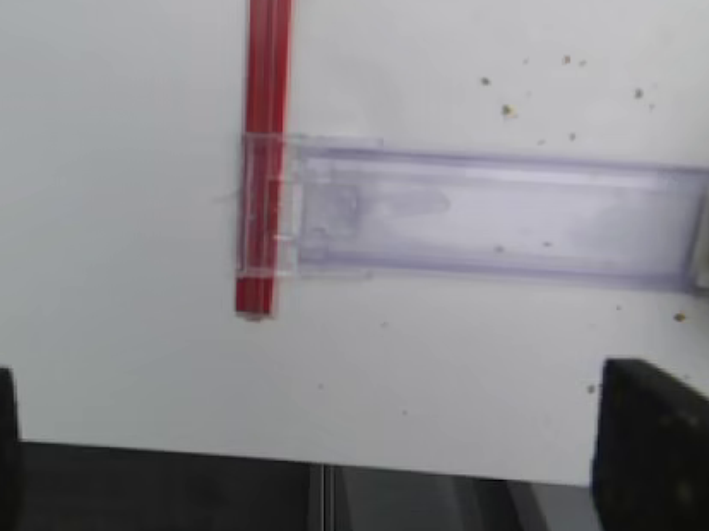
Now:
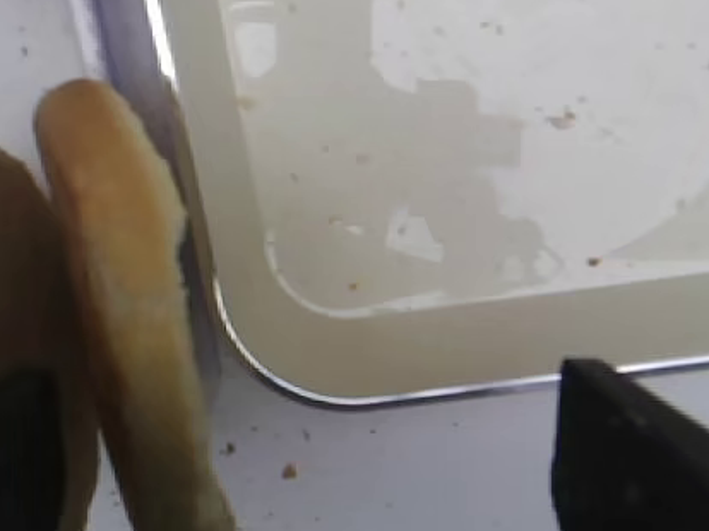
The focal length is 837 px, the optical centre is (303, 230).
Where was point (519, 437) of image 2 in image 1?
out of view
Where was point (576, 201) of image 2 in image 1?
out of view
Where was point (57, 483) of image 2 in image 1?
on the gripper
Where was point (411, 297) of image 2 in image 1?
out of view
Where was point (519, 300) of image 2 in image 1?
out of view
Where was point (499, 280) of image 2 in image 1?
out of view
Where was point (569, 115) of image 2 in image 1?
out of view
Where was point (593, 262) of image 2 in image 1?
out of view
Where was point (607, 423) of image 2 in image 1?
on the gripper
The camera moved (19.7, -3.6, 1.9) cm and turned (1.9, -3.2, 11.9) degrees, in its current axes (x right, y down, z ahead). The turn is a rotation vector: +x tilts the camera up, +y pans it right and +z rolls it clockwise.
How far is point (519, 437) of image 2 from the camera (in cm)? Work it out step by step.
In image 1: out of view, so can't triangulate
Estimated depth ≈ 20.7 cm
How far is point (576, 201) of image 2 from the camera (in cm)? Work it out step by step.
In image 1: out of view, so can't triangulate
Estimated depth ≈ 18.8 cm
